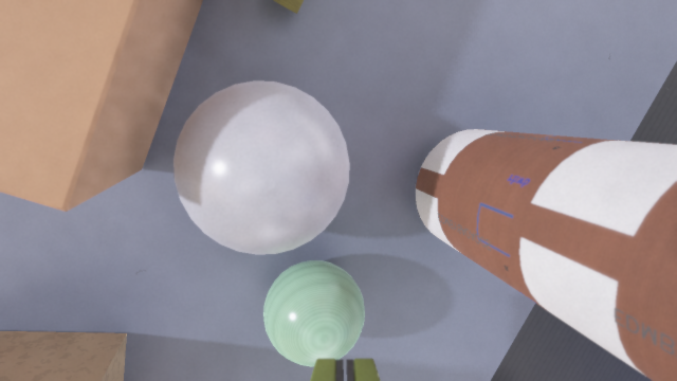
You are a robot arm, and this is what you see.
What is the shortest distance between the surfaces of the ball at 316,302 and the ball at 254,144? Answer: 14 millimetres.
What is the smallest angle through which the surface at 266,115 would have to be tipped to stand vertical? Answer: 53 deg.
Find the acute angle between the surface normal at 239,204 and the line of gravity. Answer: 23 deg.
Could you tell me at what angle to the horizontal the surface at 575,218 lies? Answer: 90 deg.
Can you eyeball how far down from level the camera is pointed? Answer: 73 deg.
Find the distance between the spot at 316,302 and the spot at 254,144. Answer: 63 millimetres.
